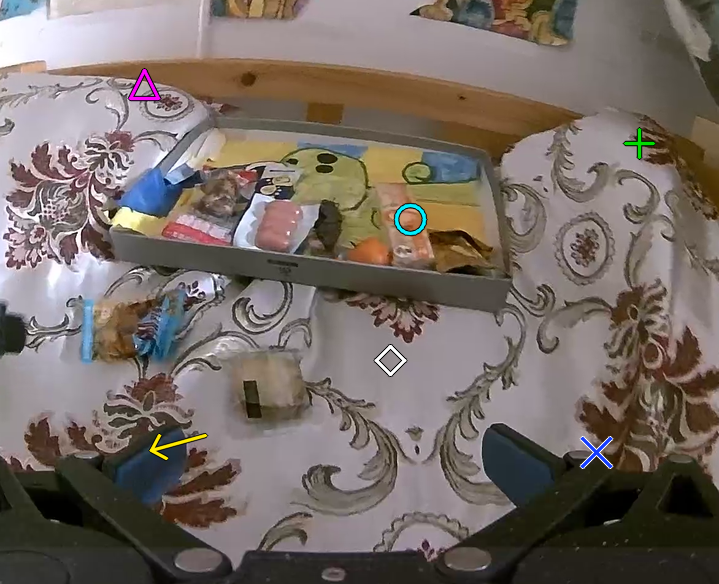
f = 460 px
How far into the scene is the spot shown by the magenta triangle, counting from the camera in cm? The estimated depth of the spot shown by the magenta triangle from the camera is 50 cm.
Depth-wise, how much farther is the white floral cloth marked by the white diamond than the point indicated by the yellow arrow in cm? The extra depth of the white floral cloth marked by the white diamond over the point indicated by the yellow arrow is 26 cm.
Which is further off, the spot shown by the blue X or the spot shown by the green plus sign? Of the two, the spot shown by the blue X and the spot shown by the green plus sign, the farther is the spot shown by the green plus sign.
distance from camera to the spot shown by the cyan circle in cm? The z-distance from the camera to the spot shown by the cyan circle is 40 cm.
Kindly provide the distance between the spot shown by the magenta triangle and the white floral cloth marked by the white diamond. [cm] distance from the spot shown by the magenta triangle to the white floral cloth marked by the white diamond is roughly 46 cm
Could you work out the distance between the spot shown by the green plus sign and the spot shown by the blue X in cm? In the real scene, the spot shown by the green plus sign and the spot shown by the blue X are separated by 34 cm, point to point.
